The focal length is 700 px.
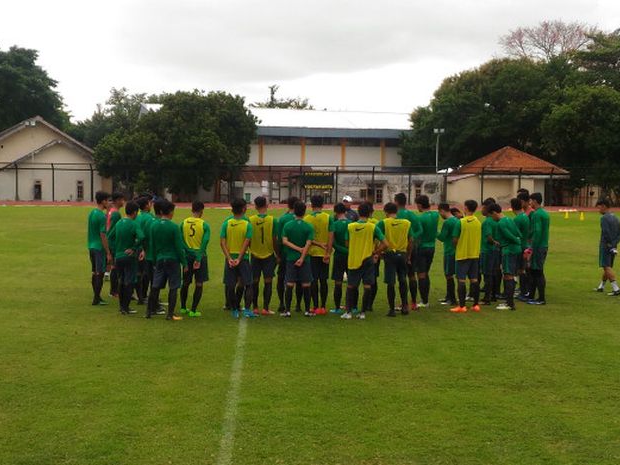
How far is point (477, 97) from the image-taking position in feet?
198

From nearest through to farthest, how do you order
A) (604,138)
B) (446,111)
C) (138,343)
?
(138,343) → (604,138) → (446,111)

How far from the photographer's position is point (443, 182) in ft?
185

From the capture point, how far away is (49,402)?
652cm

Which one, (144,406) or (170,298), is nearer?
(144,406)

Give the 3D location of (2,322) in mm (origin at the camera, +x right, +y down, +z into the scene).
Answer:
(-4451, 1303, 10058)

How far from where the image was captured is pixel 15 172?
53.6m

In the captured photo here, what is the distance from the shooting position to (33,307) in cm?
1131

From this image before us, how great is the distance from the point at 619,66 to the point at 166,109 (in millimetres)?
36407

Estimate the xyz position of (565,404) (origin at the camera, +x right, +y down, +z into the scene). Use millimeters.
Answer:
(2423, 1632, 6683)

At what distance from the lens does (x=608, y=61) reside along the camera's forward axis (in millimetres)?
57206

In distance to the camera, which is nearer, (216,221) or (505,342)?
(505,342)

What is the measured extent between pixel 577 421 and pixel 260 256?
19.0ft

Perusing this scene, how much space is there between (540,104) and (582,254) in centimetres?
3935

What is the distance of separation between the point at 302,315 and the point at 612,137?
46162mm

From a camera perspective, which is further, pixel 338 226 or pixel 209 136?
pixel 209 136

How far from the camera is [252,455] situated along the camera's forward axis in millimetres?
5345

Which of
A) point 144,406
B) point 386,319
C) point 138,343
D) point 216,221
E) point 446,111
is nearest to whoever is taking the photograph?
point 144,406

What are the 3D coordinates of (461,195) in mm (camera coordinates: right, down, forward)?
(12089, -2954, 56091)

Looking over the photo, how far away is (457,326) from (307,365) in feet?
10.7

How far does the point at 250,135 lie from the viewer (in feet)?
187

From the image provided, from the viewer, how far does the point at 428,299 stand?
495 inches

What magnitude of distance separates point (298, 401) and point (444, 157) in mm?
58267
